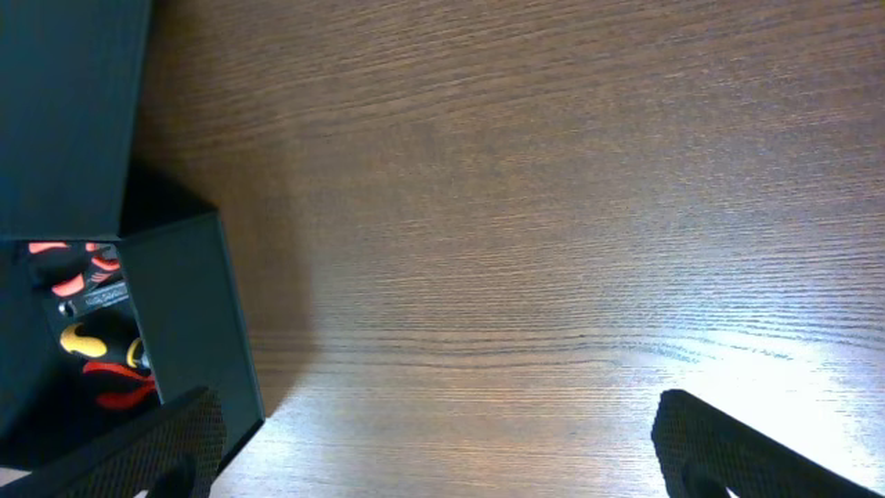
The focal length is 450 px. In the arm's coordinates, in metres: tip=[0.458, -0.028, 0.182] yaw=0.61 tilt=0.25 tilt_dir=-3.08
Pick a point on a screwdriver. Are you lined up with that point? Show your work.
Screwdriver: at (103, 345)
Where the gripper would land: (506, 215)
Error right in the picture ≈ -0.303 m
Error up in the picture ≈ -0.115 m
Picture right, in the arm's axes = (cos(yaw), sin(yaw)) = (cos(0.61), sin(0.61)) = (0.820, 0.573)
Picture up, in the arm's axes = (-sin(yaw), cos(yaw)) = (-0.573, 0.820)
Move = error right × picture right + error up × picture up = -0.303 × (0.820, 0.573) + (-0.115) × (-0.573, 0.820) = (-0.183, -0.268) m
Goal = tip + move = (0.458, -0.028) + (-0.183, -0.268) = (0.275, -0.296) m
Distance to move = √((-0.183)² + (-0.268)²) = 0.325 m
Lined up (within 0.02 m)? 0.325 ≥ 0.02, so no
